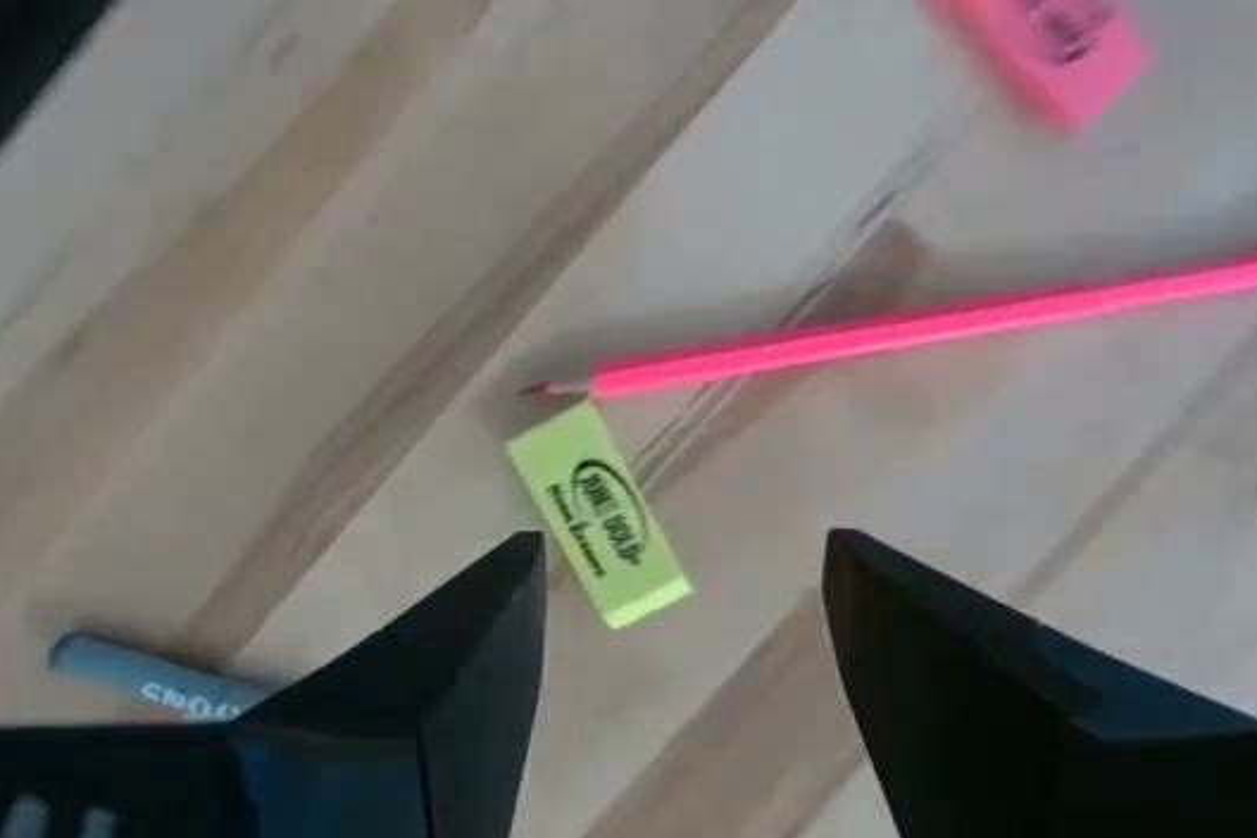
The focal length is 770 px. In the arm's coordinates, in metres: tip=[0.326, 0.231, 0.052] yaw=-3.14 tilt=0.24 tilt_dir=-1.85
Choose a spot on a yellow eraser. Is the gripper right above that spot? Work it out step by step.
Yellow eraser: at (567, 460)
Going straight down, the gripper lands at: (654, 482)
Offset right in the image ≈ -0.019 m
Offset up in the image ≈ 0.006 m
Image right, in the arm's axes = (cos(yaw), sin(yaw)) = (cos(-3.14), sin(-3.14)) = (-1.000, -0.002)
Image up, in the arm's axes = (-sin(yaw), cos(yaw)) = (0.002, -1.000)
Move = offset right * image right + offset up * image up = -0.019 * (-1.000, -0.002) + 0.006 * (0.002, -1.000) = (0.019, -0.006) m
Goal = tip + move = (0.326, 0.231) + (0.019, -0.006) = (0.345, 0.225) m
Length of the move = sqrt(0.019^2 + (-0.006)^2) = 0.01992 m
Lined up (within 0.02 m)? 0.01992 < 0.02, so yes
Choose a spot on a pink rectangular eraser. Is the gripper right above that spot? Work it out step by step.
Pink rectangular eraser: at (1065, 46)
Going straight down, the gripper lands at: (654, 482)
Offset right in the image ≈ 0.081 m
Offset up in the image ≈ 0.090 m
Image right, in the arm's axes = (cos(yaw), sin(yaw)) = (cos(-3.14), sin(-3.14)) = (-1.000, -0.002)
Image up, in the arm's axes = (-sin(yaw), cos(yaw)) = (0.002, -1.000)
Move = offset right * image right + offset up * image up = 0.081 * (-1.000, -0.002) + 0.090 * (0.002, -1.000) = (-0.081, -0.090) m
Goal = tip + move = (0.326, 0.231) + (-0.081, -0.090) = (0.245, 0.141) m
Length of the move = sqrt((-0.081)^2 + (-0.090)^2) = 0.121 m
Lined up (within 0.02 m)? 0.121 >= 0.02, so no
